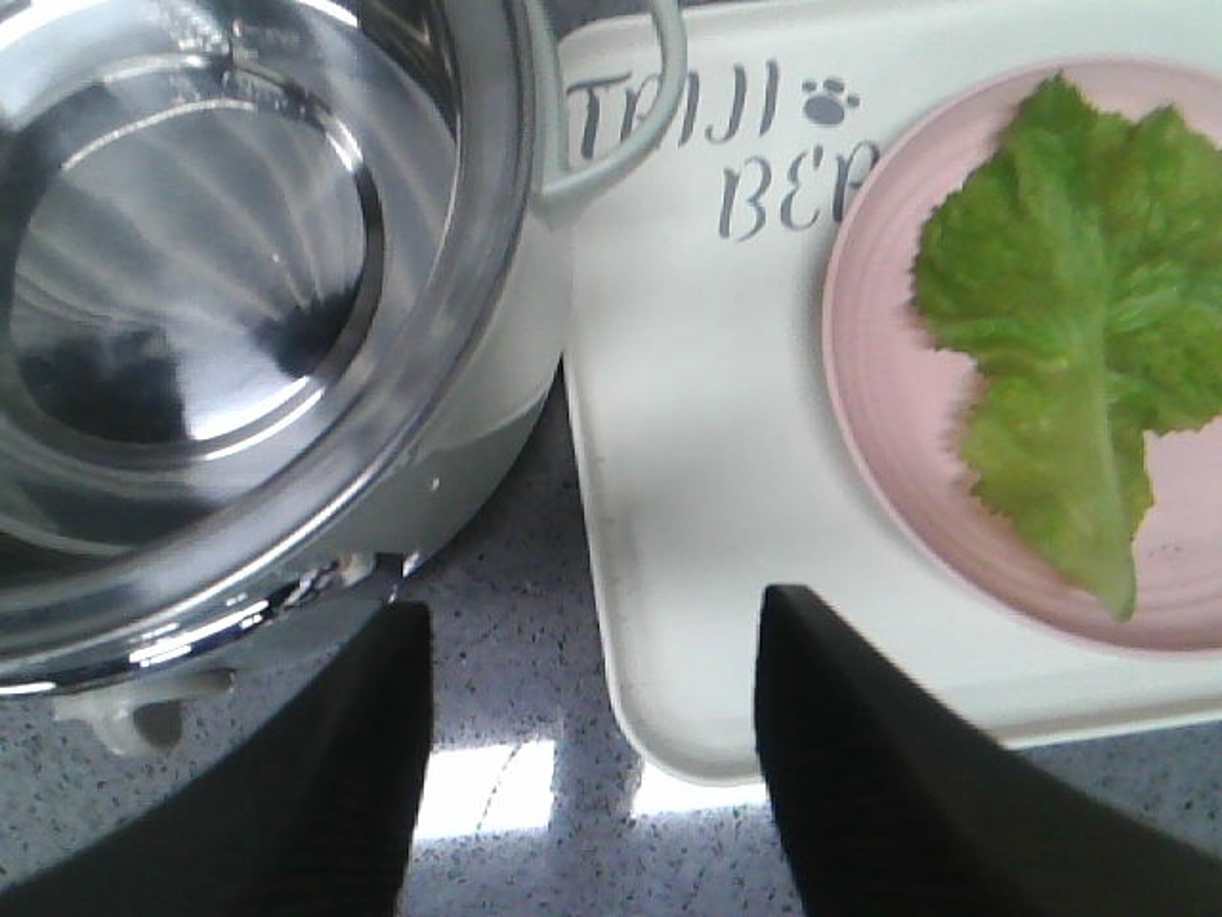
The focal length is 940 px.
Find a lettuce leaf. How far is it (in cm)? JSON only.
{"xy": [1066, 268], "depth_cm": 30.2}
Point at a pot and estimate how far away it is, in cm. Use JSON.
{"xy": [287, 214], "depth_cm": 30.8}
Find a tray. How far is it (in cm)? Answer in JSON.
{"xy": [722, 488], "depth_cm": 31.5}
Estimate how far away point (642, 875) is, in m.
0.293
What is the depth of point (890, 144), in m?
0.337
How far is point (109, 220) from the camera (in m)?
0.304
